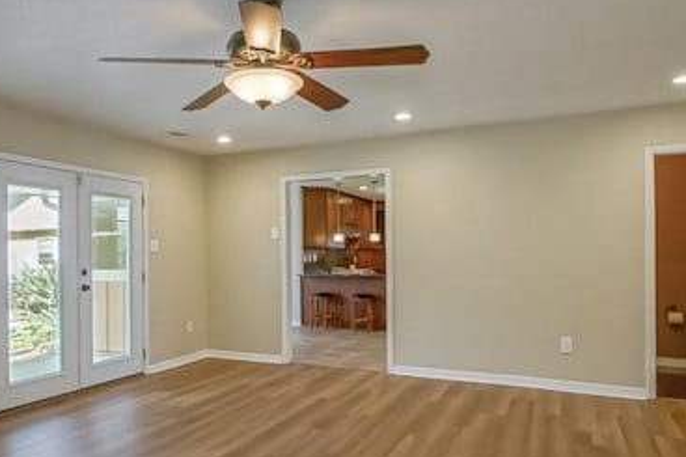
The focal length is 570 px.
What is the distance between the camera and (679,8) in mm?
3128

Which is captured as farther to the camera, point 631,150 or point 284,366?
point 284,366

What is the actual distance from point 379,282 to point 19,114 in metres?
6.15

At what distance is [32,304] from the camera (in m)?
4.56

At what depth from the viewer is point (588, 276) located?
539 centimetres

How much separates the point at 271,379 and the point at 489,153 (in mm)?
3060

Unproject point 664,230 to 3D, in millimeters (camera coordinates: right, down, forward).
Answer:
(3493, 30, 6817)

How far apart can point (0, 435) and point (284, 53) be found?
3.28m

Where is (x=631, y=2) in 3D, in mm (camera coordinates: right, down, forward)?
(1385, -1099, 3025)

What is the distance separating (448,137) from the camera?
5.87 meters

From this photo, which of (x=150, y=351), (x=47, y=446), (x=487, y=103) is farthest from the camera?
(x=150, y=351)

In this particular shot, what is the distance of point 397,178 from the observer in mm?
6035

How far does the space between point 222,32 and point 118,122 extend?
7.75ft

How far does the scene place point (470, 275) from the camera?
5.74 metres

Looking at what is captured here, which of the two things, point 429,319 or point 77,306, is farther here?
point 429,319

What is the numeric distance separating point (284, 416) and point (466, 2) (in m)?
3.12

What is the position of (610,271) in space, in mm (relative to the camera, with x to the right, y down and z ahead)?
(2294, 381, 5321)

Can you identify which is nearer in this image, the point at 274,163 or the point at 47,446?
the point at 47,446

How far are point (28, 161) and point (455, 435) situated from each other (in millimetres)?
3929

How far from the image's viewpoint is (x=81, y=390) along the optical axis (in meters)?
4.95

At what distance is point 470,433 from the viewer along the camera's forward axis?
4064mm

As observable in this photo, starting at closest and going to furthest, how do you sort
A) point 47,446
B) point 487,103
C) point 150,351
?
point 47,446 < point 487,103 < point 150,351

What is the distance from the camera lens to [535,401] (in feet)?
16.4
